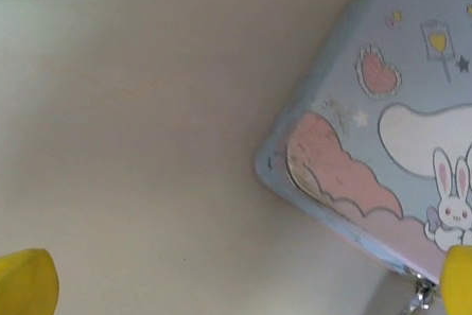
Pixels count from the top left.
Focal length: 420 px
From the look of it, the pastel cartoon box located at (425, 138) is 14.9 centimetres from the camera.
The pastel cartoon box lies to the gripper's right.
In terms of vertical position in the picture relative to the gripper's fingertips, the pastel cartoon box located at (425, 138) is further up.
